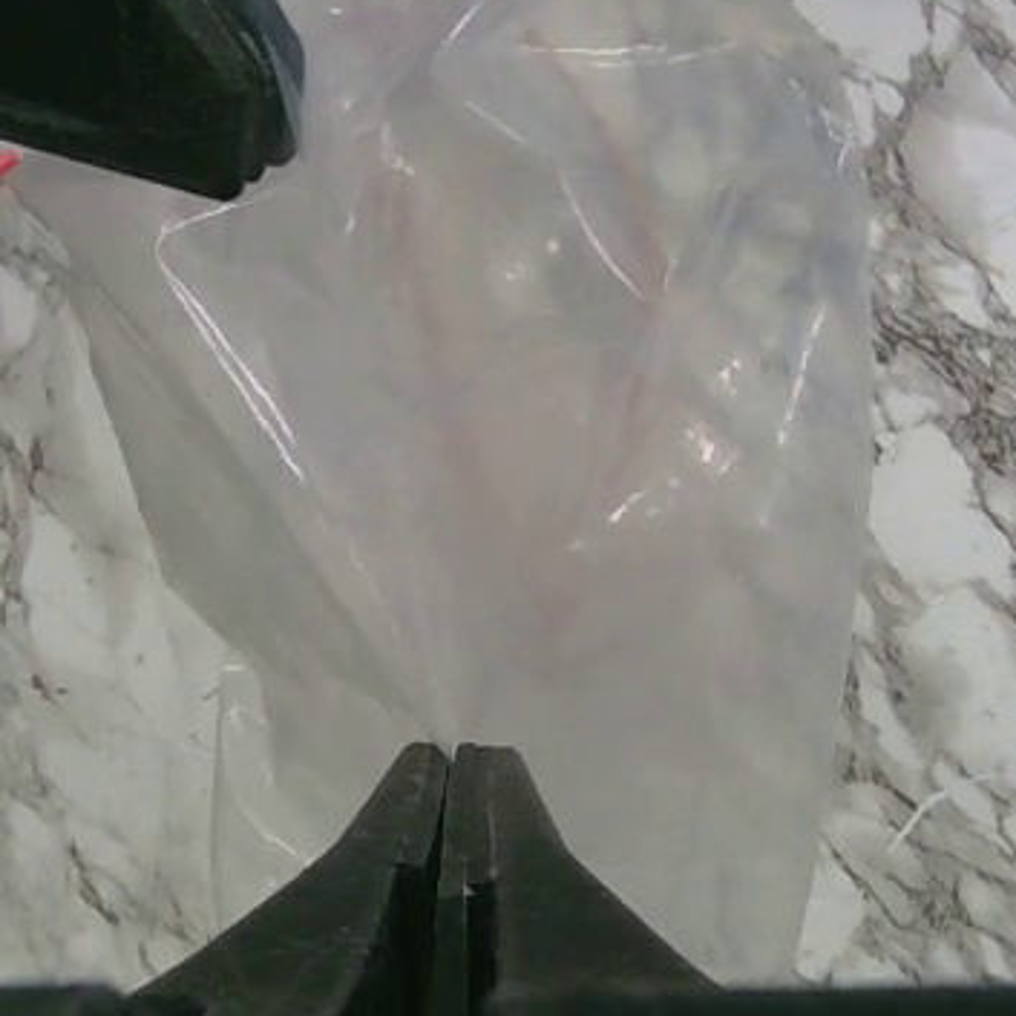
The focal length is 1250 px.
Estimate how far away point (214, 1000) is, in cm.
7.3
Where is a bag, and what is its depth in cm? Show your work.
Location: (628, 387)
Opposite edges: (122, 446), (867, 446)
Size in pixels = 867 - 122 = 745 px
Physical size ≈ 25.7 cm
Depth = focal length · physical size / size in pixels = 1250 · 25.7 / 745 = 43.1 cm
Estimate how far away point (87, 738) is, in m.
0.41
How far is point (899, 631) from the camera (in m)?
0.39
